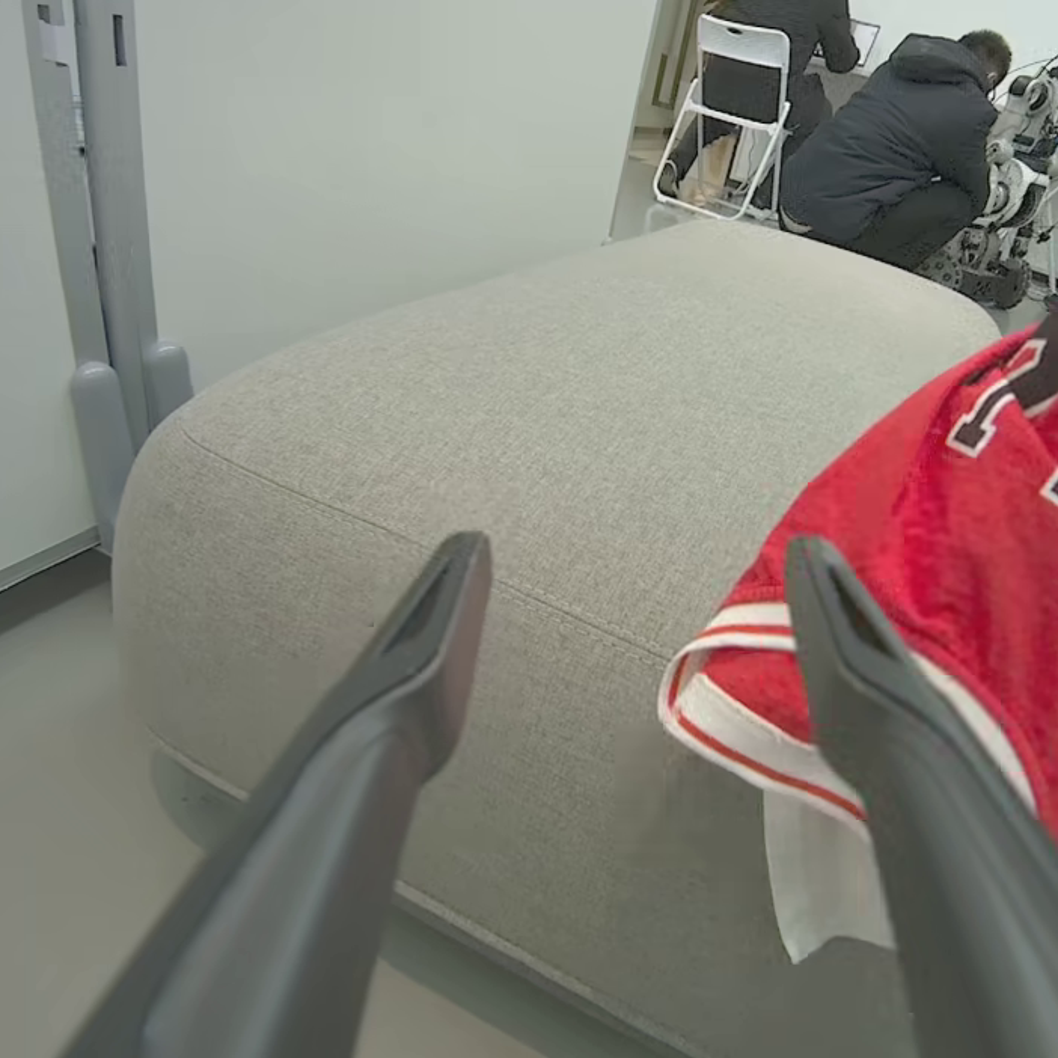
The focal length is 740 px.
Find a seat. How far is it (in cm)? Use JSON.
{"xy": [725, 39], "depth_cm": 261.2}
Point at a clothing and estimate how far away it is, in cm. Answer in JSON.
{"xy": [1027, 507], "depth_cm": 21.1}
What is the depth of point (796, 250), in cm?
96.8
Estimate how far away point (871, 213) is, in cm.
207.8
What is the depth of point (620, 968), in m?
0.369
